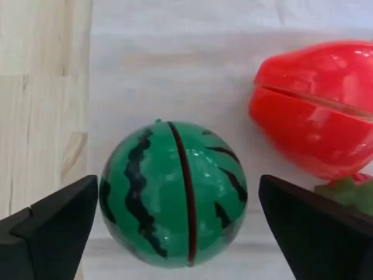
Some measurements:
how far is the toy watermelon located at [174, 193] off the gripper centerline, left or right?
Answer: 0.5cm to the left
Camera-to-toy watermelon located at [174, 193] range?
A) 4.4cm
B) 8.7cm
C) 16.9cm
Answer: B
